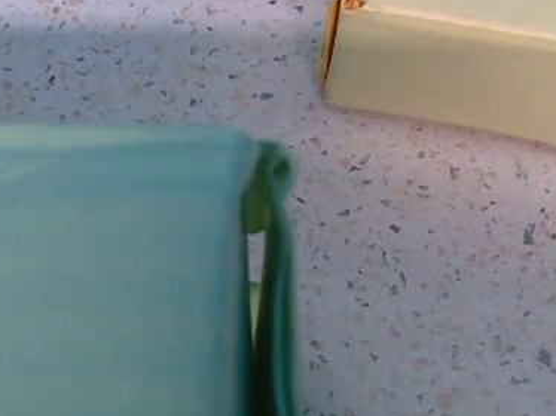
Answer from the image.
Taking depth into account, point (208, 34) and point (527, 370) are 12.8 centimetres apart.
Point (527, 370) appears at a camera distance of 14.5 centimetres.
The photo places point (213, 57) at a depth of 17.5 centimetres.
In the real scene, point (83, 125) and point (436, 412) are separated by 12.3 centimetres, point to point.
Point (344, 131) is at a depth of 16.7 centimetres.
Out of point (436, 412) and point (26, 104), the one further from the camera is point (26, 104).
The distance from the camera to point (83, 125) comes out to 16.7 centimetres.
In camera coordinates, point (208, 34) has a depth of 17.8 centimetres.
